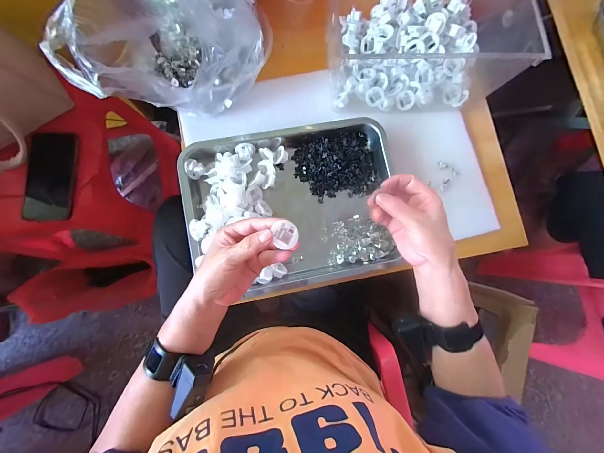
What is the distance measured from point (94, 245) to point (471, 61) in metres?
1.346

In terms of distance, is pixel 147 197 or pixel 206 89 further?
pixel 147 197

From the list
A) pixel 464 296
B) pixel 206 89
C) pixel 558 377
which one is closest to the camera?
pixel 464 296

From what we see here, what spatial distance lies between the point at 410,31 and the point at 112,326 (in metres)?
1.430

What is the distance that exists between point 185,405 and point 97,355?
1.103 m

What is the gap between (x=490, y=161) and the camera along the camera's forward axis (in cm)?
54.2

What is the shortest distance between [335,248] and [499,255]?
89.5 cm

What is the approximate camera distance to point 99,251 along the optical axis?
41.98 inches

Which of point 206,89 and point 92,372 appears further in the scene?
point 92,372

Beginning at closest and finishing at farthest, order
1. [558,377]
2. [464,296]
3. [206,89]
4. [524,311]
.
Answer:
1. [464,296]
2. [206,89]
3. [524,311]
4. [558,377]

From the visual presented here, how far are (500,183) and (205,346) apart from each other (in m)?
0.627

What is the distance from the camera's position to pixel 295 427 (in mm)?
245

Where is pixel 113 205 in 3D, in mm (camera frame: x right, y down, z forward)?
(-765, -85, 1042)

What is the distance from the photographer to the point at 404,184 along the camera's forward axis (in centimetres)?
34.1

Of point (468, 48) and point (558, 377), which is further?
point (558, 377)

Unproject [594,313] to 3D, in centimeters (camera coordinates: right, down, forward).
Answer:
(80.8, 24.1, 70.9)

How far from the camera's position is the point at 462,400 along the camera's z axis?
340mm

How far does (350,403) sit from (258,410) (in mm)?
99

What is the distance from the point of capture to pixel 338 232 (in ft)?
1.566

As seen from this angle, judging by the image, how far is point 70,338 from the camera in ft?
3.671

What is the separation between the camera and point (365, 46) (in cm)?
50.3

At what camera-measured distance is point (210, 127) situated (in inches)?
19.55

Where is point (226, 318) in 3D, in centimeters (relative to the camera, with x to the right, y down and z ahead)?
(-16.4, 20.1, 56.0)
